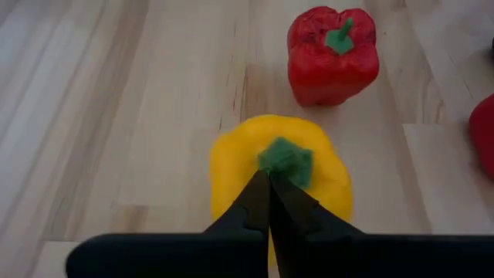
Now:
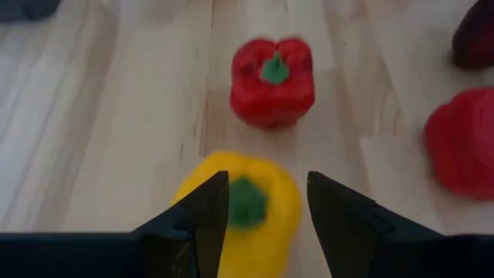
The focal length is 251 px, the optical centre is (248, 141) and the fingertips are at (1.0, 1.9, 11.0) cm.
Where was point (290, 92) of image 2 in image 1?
[355, 63]
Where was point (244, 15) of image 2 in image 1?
out of view
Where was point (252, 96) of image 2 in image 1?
[316, 64]
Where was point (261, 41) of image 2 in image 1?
[324, 9]
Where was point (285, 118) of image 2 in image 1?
[341, 93]
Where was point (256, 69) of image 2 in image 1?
[319, 38]
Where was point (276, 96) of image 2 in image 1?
[340, 66]
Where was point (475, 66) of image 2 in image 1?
out of view
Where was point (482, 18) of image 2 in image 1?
out of view
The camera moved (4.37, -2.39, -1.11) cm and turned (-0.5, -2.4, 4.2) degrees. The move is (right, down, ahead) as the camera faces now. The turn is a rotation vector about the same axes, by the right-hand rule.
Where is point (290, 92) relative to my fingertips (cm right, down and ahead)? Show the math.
In image 1: (355, 63)
Lens distortion: small
Corrected for the turn = (355, 63) rotated by (0.5, 2.4, -4.2) degrees = (362, 51)
Disparity in x = 362 − 290 = 72 px
Pixels from centre = 362 − 248 = 114 px
Depth = (focal length × move right − pixels from centre × move ahead) ÷ disparity = (251 × 4.37 − 114 × (-1.11)) ÷ 72 = (1096.87 − (-126.54)) ÷ 72 = 1223.41 ÷ 72 = 17.0 cm
Right of the camera = (x − centre x) × depth ÷ focal length = (290 − 248) × 17.0 ÷ 251 = 2.8 cm
Down from the camera = (y − centre y) × depth ÷ focal length = (92 − 141) × 17.0 ÷ 251 = -3.3 cm
Offset = (right, down, depth) − fingertips = (2.8, -3.3, 17.0) − (1.0, 1.9, 11.0) = (1.8, -5.2, 6.0) cm
Between the fingers? no
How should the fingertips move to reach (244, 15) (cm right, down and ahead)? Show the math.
In image 1: out of view, so can't triangulate
Depth by eye ≈ 29.7 cm
Right of the camera = (x − centre x) × depth ÷ focal length = (244 − 248) × 29.7 ÷ 251 = -0.5 cm
Down from the camera = (y − centre y) × depth ÷ focal length = (15 − 141) × 29.7 ÷ 251 = -14.9 cm
Offset = (right, down, depth) − fingertips = (-0.5, -14.9, 29.7) − (1.0, 1.9, 11.0) = (-1.5, -16.8, 18.7) cm
Between the fingers? no
